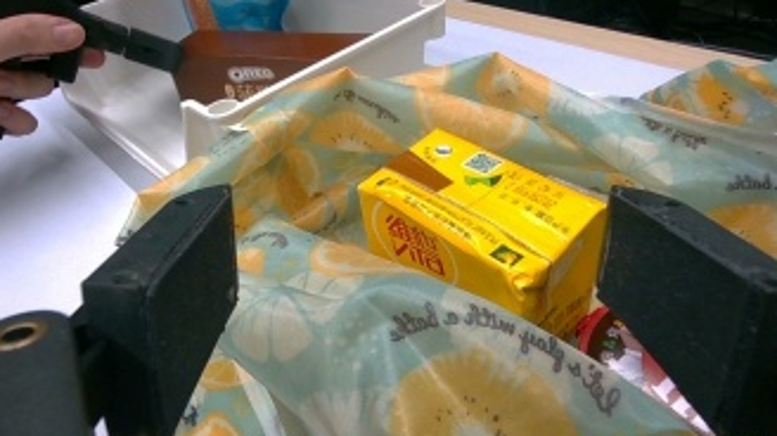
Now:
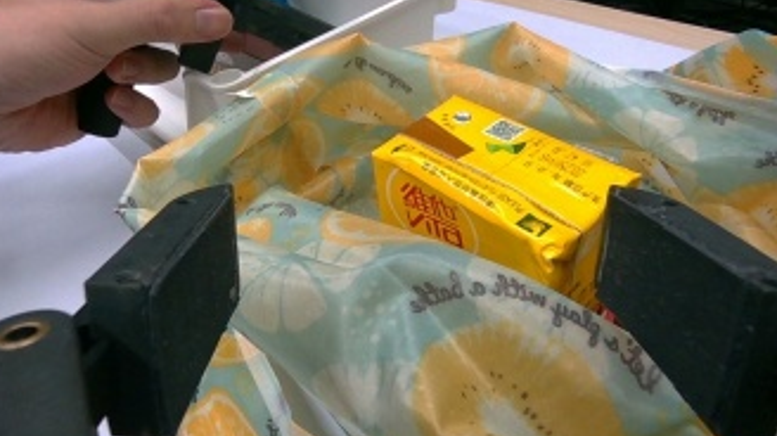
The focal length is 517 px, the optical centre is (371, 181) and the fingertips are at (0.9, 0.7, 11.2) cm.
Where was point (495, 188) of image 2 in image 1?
[472, 220]
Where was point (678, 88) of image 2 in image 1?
[653, 115]
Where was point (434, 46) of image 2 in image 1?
[421, 76]
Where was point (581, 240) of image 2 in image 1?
[552, 269]
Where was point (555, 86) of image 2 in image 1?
[537, 113]
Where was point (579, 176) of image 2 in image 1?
[550, 207]
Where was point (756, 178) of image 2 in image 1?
[728, 201]
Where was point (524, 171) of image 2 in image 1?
[499, 203]
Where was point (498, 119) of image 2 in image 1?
[477, 152]
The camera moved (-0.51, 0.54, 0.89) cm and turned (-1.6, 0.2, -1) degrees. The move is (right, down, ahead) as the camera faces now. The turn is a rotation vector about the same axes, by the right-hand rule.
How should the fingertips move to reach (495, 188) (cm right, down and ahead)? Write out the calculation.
In image 1: (472, 220)
Lens distortion: small
Without the rotation = (472, 220) rotated by (1.6, -0.2, 1) degrees = (469, 207)
Shift in x = 469 - 495 = -26 px
Pixels from centre = 469 - 371 = 98 px
Depth = (focal length × move right - pixels from centre × move ahead) / shift = (517 × (-0.51) - 98 × 0.89) / (-26) = (-263.67 - 87.22) / (-26) = -350.89 / (-26) = 13.5 cm
Right of the camera = (x - centre x) × depth / focal length = (495 - 371) × 13.5 / 517 = 3.2 cm
Down from the camera = (y - centre y) × depth / focal length = (188 - 181) × 13.5 / 517 = 0.2 cm
From the fingertips = (right, down, depth) - fingertips = (3.2, 0.2, 13.5) - (0.9, 0.7, 11.2) = (2.3, -0.5, 2.3) cm
Between the fingers? no
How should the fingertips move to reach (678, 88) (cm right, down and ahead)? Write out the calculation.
In image 1: (653, 115)
Lens distortion: small
Without the rotation = (653, 115) rotated by (1.6, -0.2, 1) degrees = (653, 105)
Shift in x = 653 - 678 = -25 px
Pixels from centre = 653 - 371 = 282 px
Depth = (focal length × move right - pixels from centre × move ahead) / shift = (517 × (-0.51) - 282 × 0.89) / (-25) = (-263.67 - 250.98) / (-25) = -514.65 / (-25) = 20.6 cm
Right of the camera ≈ 12.4 cm
Down from the camera ≈ -3.7 cm
From the fingertips = (right, down, depth) - fingertips = (12.4, -3.7, 20.6) - (0.9, 0.7, 11.2) = (11.5, -4.4, 9.4) cm
Between the fingers? no
